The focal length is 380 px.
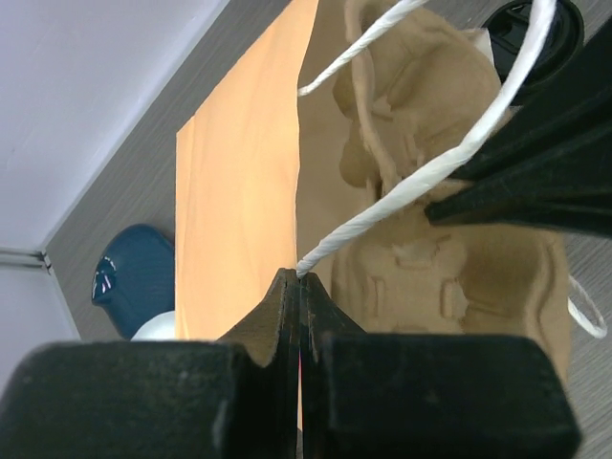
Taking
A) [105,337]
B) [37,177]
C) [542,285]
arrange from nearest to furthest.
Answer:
[542,285] < [105,337] < [37,177]

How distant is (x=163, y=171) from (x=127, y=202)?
8.6cm

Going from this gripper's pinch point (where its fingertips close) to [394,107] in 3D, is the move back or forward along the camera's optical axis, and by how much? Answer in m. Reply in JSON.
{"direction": "forward", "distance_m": 0.051}

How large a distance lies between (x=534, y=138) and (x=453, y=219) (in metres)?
0.043

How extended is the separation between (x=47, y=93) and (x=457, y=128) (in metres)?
0.594

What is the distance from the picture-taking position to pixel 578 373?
0.303 m

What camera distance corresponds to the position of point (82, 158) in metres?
0.643

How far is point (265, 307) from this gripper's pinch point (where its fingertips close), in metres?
0.048

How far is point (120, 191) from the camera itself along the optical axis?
607mm

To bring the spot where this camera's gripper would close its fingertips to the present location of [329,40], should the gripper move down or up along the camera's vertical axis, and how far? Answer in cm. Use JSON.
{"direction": "up", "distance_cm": 10.2}

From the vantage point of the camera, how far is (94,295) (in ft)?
1.780

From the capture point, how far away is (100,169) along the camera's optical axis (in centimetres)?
64.3

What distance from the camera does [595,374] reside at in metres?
0.298

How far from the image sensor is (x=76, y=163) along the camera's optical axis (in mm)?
644

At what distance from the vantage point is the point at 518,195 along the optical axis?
12.0 cm

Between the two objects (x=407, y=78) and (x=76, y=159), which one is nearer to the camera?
(x=407, y=78)

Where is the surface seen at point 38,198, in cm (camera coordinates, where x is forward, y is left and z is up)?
(64.7, 46.7, 5.8)

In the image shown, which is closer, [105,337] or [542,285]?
[542,285]

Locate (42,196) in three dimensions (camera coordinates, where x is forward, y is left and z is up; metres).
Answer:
(0.647, 0.461, 0.061)

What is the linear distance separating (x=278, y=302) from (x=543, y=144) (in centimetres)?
9.5

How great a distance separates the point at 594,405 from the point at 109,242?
0.635 meters

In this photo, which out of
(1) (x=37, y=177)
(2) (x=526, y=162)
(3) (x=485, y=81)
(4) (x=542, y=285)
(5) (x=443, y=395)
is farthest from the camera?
(1) (x=37, y=177)

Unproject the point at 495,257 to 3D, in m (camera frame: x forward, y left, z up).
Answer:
(0.168, -0.085, -0.012)

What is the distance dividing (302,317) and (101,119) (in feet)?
2.145

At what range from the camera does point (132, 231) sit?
0.530 m

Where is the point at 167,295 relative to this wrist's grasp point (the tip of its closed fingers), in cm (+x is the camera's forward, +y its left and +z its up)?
(34.8, 18.1, -6.6)
